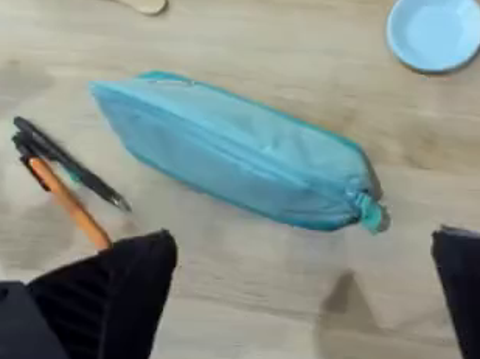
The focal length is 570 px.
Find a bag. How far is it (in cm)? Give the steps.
Position in the image: (271, 163)
Edges: (91, 92), (383, 208)
Size in the image = √((383 − 91)² + (208 − 92)²) = 314 px
Actual size ≈ 23.4 cm
Distance = focal length × actual size ÷ size in the image = 570 × 23.4 ÷ 314 = 42.5 cm
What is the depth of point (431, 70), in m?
0.468
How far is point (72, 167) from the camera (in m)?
0.508
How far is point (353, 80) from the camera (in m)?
0.490
